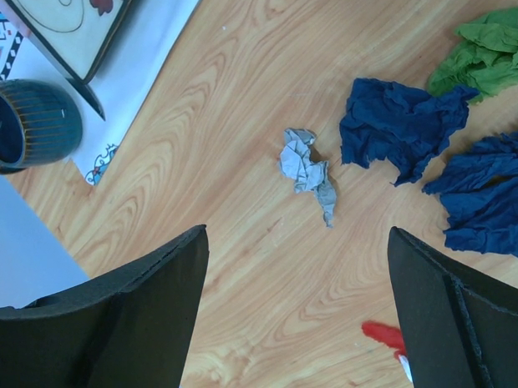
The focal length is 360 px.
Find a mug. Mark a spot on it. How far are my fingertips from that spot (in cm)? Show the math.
Where the fingertips would meet: at (297, 233), depth: about 14.9 cm
Mug: at (24, 113), depth: about 32.6 cm
Ahead = object depth - fingertip depth = 32.6 - 14.9 = 17.7 cm
Right of the fingertips: about -25.0 cm
Down from the fingertips: about -8.9 cm
Distance = sqrt(ahead^2 + right^2 + down^2) = sqrt(17.7^2 + (-25.0)^2 + (-8.9)^2) = 31.9 cm
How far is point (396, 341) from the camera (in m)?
0.307
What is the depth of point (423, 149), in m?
0.240
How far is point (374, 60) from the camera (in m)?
0.253
